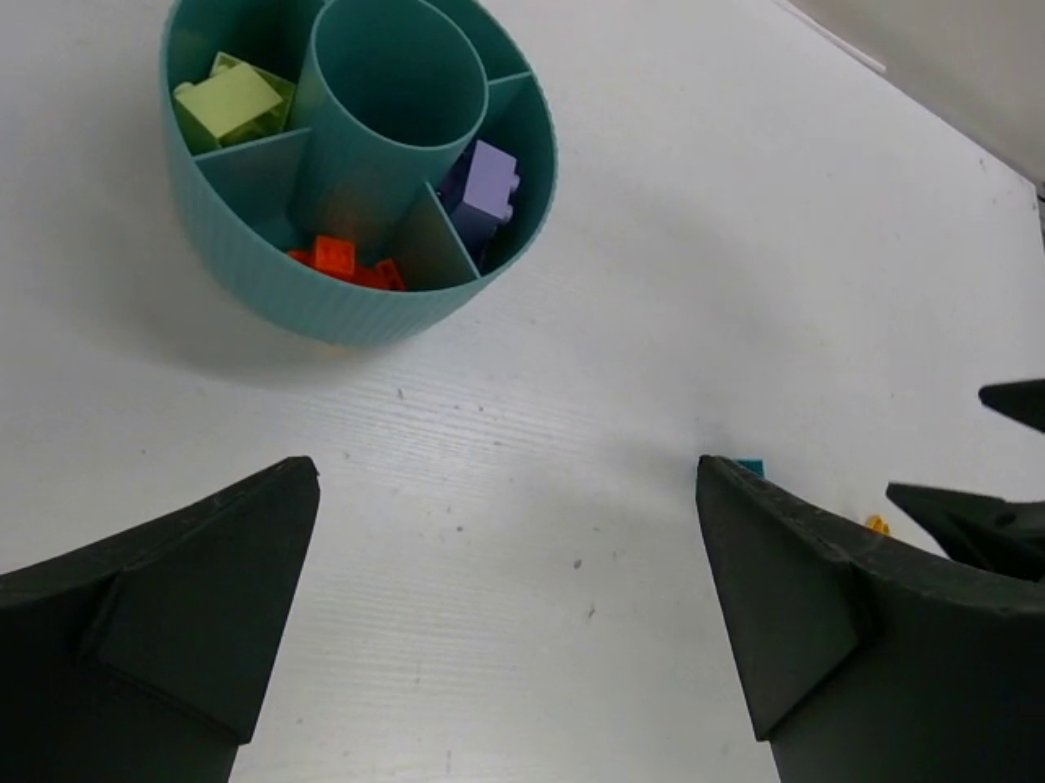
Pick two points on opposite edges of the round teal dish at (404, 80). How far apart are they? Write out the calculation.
Physical span ≈ 14.8 cm
Edge pixels: (170, 172), (555, 172)
Span in pixels = 555 − 170 = 385 px
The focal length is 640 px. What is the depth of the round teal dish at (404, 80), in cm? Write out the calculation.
Distance = focal length × physical span / span in pixels = 640 × 14.8 / 385 = 24.6 cm
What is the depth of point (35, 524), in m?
0.239
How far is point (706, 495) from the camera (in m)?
0.142
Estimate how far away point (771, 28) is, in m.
0.532
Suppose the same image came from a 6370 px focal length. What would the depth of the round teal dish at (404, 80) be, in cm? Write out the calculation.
Distance = focal length × physical span / span in pixels = 6370 × 14.8 / 385 = 244.9 cm
